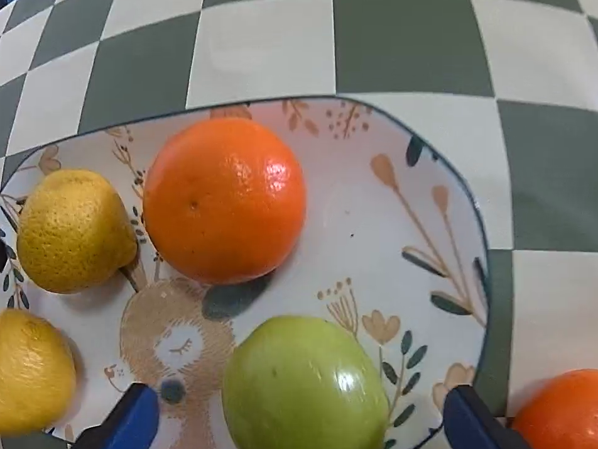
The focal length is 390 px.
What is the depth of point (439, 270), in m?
0.140
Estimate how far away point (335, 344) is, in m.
0.116
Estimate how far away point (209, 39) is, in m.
0.183
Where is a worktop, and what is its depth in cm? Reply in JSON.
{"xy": [585, 63], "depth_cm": 14.3}
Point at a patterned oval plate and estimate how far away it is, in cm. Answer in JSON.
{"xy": [428, 207], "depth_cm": 13.9}
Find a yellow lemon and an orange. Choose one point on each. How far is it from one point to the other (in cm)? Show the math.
Yellow lemon: at (73, 231), depth ≈ 13.1 cm
Orange: at (225, 199), depth ≈ 11.7 cm
Offset across the image ≈ 6.5 cm
Depth offset = 13.1 - 11.7 = 1.4 cm
Straight-line distance = √(offset across the image² + depth offset²) = √(6.5² + 1.4²) = 6.6 cm
